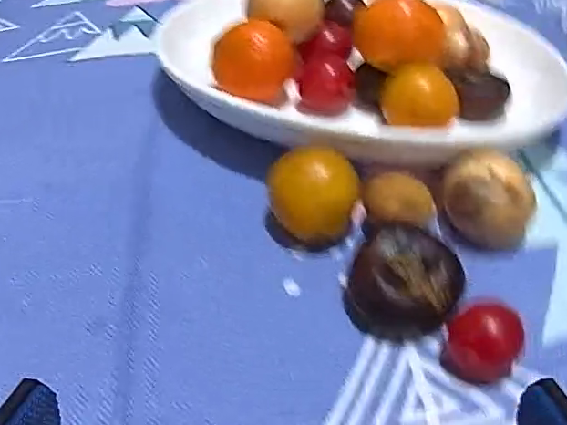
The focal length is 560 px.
Would it be a mistake to describe the small brown fruit at 397,200 as being to the left of the small red plum at 484,341 in this photo?
No.
Would the small red plum at 484,341 sit on the right once the photo is rotated through 180 degrees?
No.
If this photo were flipped left-to-right, on which side would the tan round fruit at 489,200 appear, left or right?
Left.
Filling the blank in 'the tan round fruit at 489,200 is to the ___ of the small brown fruit at 397,200', which word makes it true, left or right?
Right.
